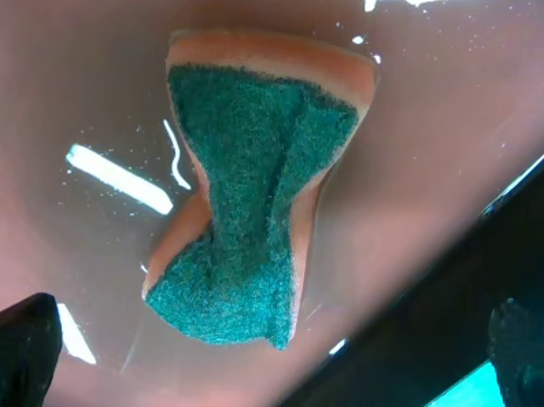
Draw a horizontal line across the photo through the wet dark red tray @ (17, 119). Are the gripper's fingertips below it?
yes
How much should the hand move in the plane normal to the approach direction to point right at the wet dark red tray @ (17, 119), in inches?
left: 3.1 in and up: 1.0 in
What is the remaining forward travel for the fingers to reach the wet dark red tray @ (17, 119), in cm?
5.5 cm
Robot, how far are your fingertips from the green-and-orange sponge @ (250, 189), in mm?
32 mm
